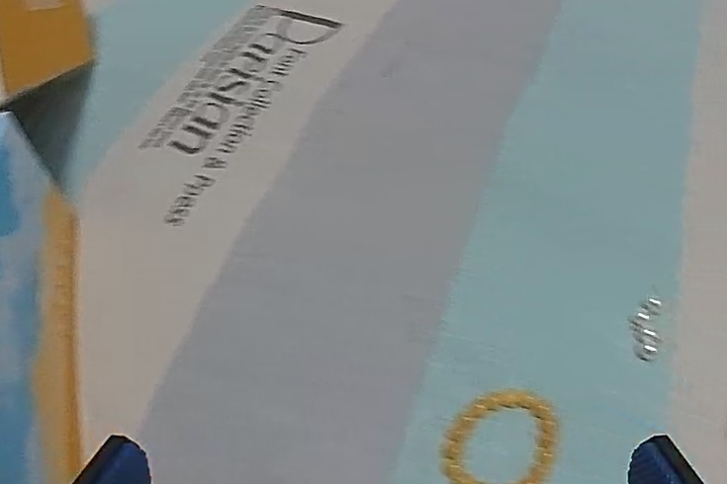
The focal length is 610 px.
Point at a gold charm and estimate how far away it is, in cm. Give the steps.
Pixel: (453, 456)
Opposite edges: (450, 425), (551, 466)
Apparent size = √((551 − 450)² + (466 − 425)²) = 109 px
Actual size ≈ 6.1 cm
Distance from the camera = focal length × actual size ÷ apparent size = 610 × 6.1 ÷ 109 = 34.1 cm
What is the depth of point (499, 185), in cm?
42.4
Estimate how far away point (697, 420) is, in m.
0.327
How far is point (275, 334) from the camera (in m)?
0.363
